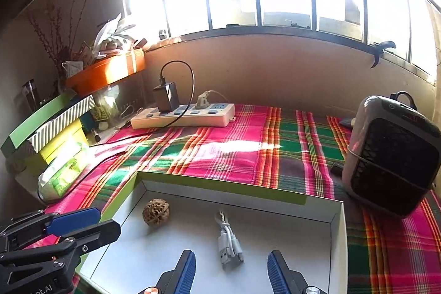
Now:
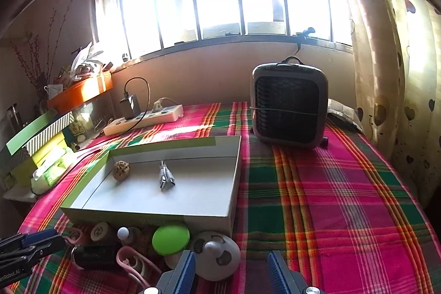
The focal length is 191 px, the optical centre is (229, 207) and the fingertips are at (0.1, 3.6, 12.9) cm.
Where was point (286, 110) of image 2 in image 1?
[394, 173]
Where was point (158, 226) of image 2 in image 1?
out of view
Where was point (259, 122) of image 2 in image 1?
[356, 174]
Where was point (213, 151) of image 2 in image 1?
[299, 210]
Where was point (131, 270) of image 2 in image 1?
out of view
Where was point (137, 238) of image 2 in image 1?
out of view
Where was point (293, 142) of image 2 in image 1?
[387, 211]
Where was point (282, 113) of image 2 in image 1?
[386, 173]
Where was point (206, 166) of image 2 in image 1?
[286, 231]
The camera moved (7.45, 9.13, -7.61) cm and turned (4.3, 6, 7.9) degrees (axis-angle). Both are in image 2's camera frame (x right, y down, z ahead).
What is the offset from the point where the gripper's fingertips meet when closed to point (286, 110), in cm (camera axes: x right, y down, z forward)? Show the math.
Match in image 1: (394, 173)
Lens distortion: too large to triangulate
Depth by eye ≈ 23.6 cm
Right of the camera ≈ 8.0 cm
Down from the camera ≈ -13.6 cm
From the fingertips = (right, down, depth) - fingertips = (8.0, -13.6, 23.6) - (0.1, 3.6, 12.9) = (7.9, -17.2, 10.7) cm
Between the fingers? no
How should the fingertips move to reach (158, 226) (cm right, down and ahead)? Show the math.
Match in image 1: out of view, so can't triangulate
Depth by eye ≈ 16.9 cm
Right of the camera ≈ -6.7 cm
Down from the camera ≈ 1.8 cm
From the fingertips = (right, down, depth) - fingertips = (-6.7, 1.8, 16.9) - (0.1, 3.6, 12.9) = (-6.8, -1.8, 4.0) cm
Between the fingers? no
